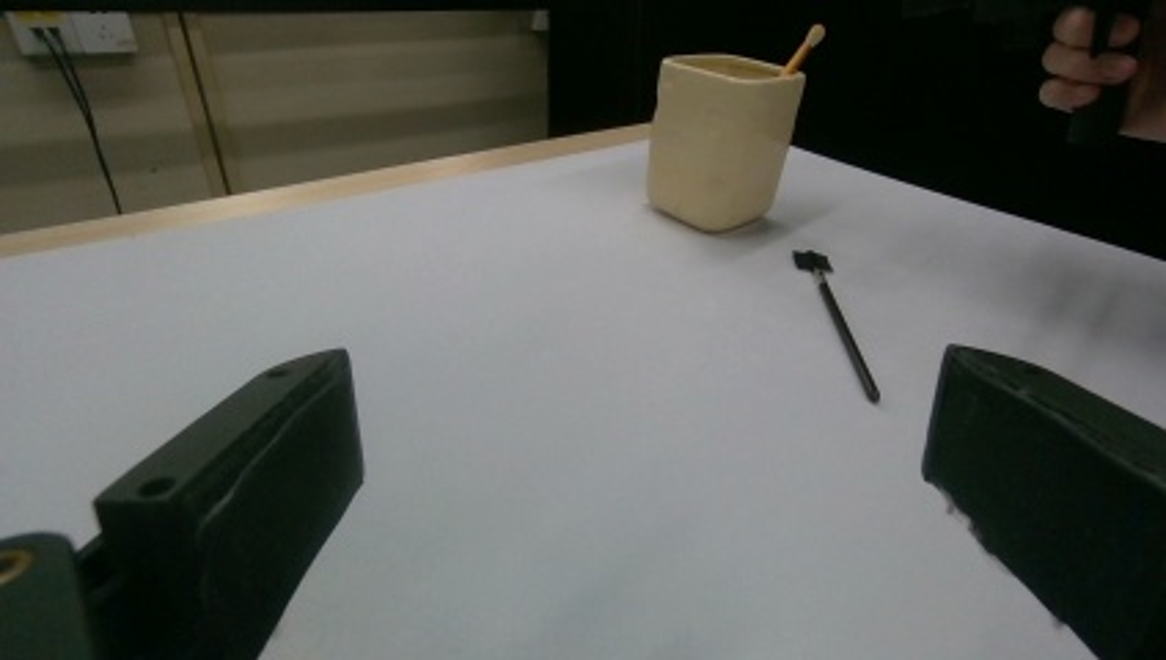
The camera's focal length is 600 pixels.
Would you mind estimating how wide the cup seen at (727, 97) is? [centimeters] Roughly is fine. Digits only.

10

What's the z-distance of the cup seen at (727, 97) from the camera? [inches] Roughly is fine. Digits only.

15

